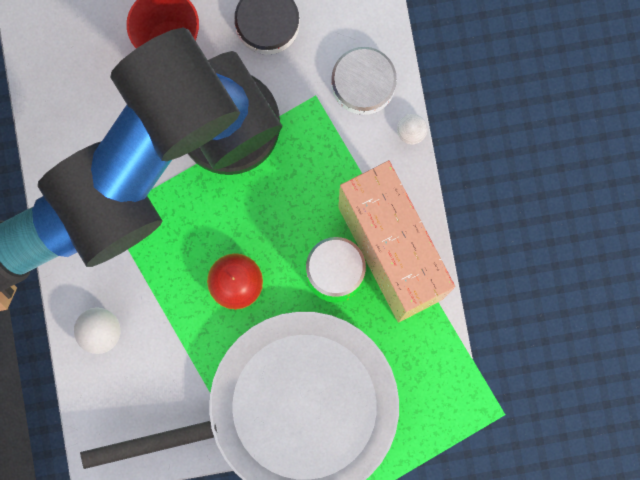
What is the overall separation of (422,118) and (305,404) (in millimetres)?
400

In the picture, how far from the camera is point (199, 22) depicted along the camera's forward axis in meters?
2.193

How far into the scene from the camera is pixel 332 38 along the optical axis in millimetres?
2191

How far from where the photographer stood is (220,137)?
79.34 inches

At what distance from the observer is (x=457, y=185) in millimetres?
3060

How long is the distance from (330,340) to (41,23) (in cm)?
56.8

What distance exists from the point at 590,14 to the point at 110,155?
1.481 metres

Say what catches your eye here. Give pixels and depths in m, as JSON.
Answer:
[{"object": "ball", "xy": [97, 330], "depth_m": 2.090}]

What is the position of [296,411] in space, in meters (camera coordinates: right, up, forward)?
(-0.030, -0.221, 2.132)

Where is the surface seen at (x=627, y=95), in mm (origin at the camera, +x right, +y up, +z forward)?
(571, 269, 3078)

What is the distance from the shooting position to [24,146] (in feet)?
7.137

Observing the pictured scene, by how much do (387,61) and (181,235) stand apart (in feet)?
1.152

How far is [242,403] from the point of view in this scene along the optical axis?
2.133m

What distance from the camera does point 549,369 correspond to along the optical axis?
9.916 feet

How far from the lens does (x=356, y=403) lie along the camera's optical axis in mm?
2133
